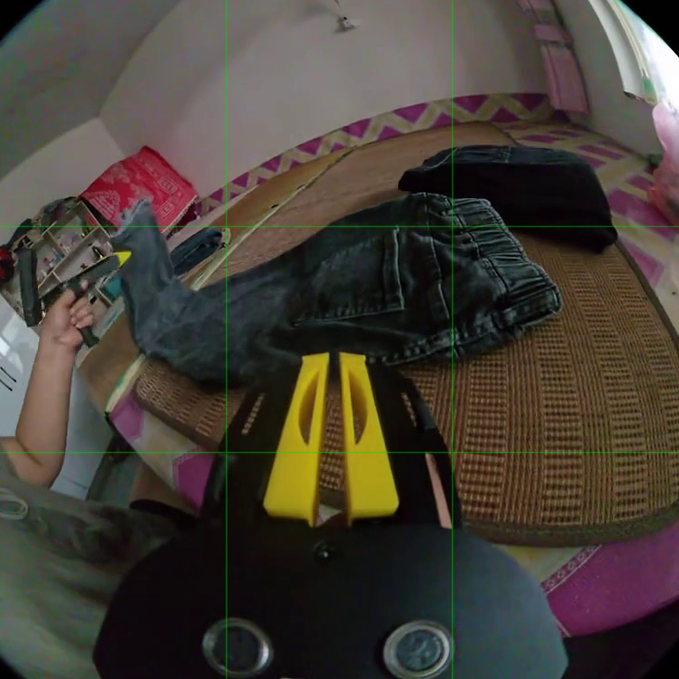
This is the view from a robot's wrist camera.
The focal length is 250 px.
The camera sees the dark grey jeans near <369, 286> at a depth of 0.4 meters.
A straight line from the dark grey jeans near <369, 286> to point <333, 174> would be 1.2 meters long.
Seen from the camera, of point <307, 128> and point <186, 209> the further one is point <186, 209>.
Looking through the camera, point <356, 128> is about 1.7 meters away.
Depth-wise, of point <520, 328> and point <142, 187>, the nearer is point <520, 328>.
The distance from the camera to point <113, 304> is 2.4 meters.
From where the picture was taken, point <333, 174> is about 1.2 meters away.
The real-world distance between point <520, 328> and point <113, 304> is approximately 3.6 meters.
